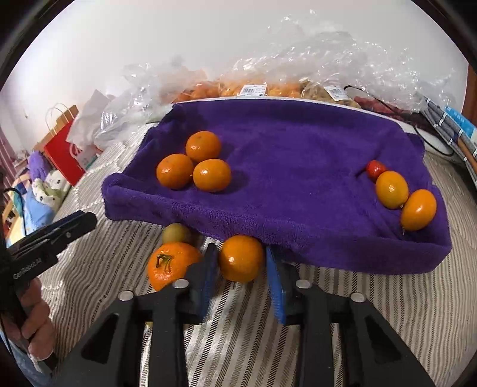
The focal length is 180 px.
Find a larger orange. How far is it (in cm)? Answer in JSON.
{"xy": [202, 145], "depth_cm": 19.0}
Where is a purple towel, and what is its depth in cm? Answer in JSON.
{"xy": [300, 191], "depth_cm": 16.3}
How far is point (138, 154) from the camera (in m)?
0.193
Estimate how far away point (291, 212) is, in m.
0.151
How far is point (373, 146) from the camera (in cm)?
17.9
